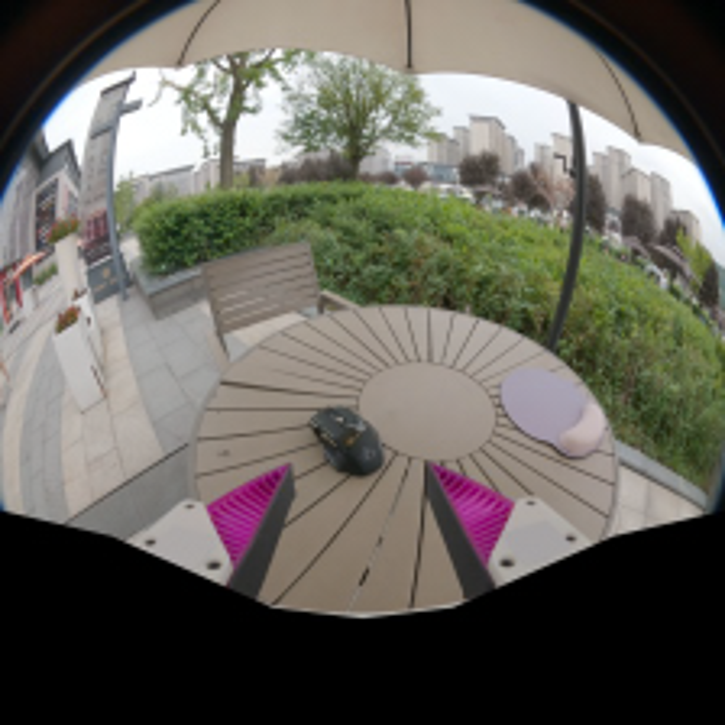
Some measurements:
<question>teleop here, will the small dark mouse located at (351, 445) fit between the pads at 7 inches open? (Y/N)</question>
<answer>Y.</answer>
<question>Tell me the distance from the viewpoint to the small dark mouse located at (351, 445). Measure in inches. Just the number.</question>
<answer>14.1</answer>
